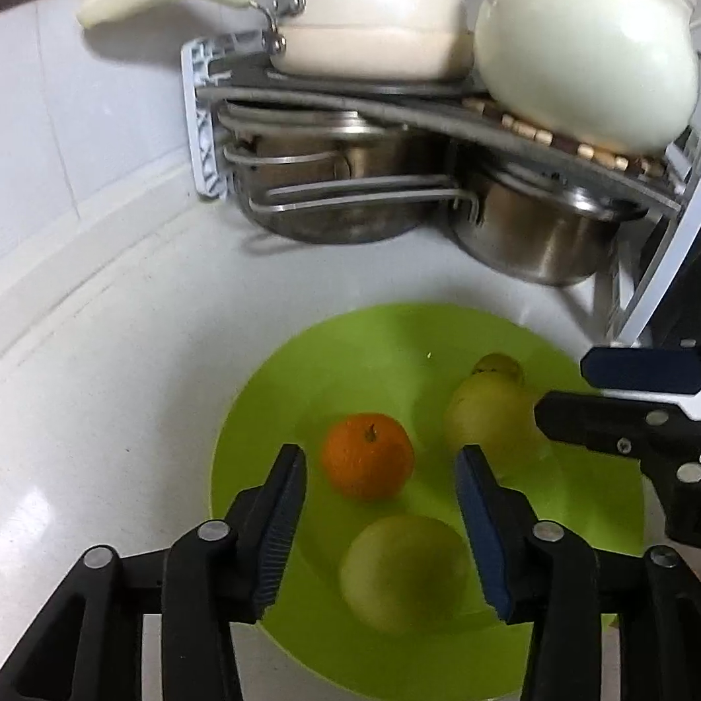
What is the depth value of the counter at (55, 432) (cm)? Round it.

~19 centimetres

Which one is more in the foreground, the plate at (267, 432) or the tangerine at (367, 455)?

the tangerine

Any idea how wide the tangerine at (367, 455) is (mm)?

~41 millimetres

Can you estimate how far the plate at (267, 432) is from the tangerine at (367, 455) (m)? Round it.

~0.06 metres

